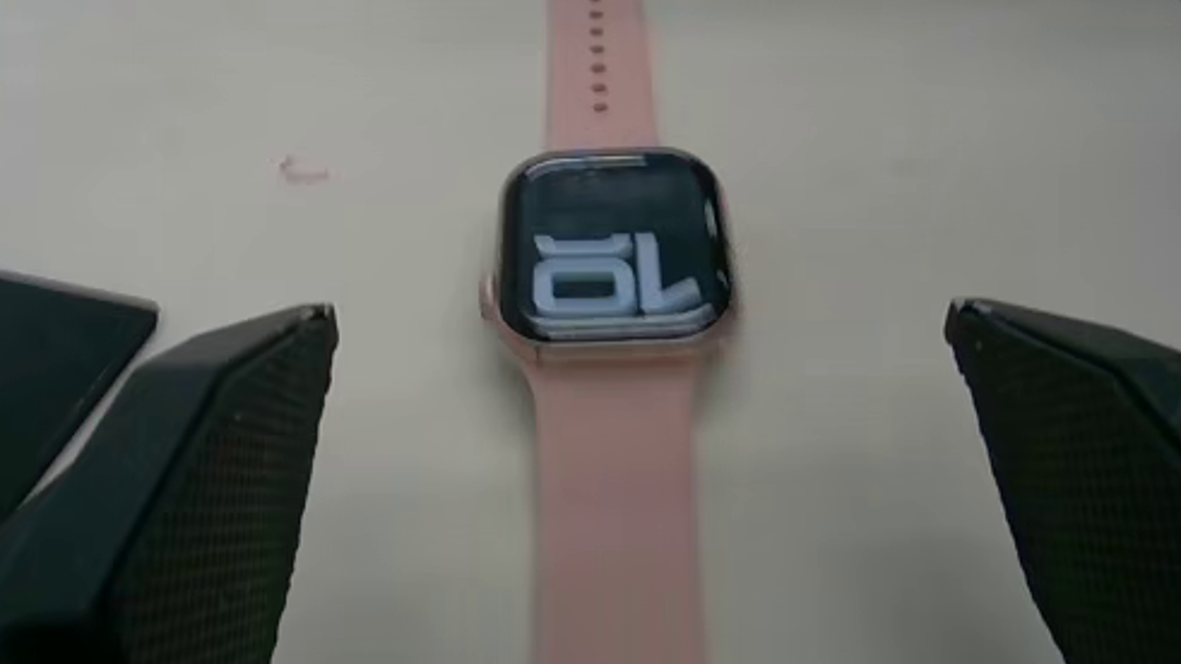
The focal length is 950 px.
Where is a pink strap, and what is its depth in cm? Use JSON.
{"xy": [600, 44], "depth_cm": 21.3}
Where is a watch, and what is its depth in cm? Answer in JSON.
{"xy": [609, 289], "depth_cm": 14.0}
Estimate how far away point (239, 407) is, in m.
0.074
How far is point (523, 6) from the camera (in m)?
0.230
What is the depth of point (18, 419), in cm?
15.5
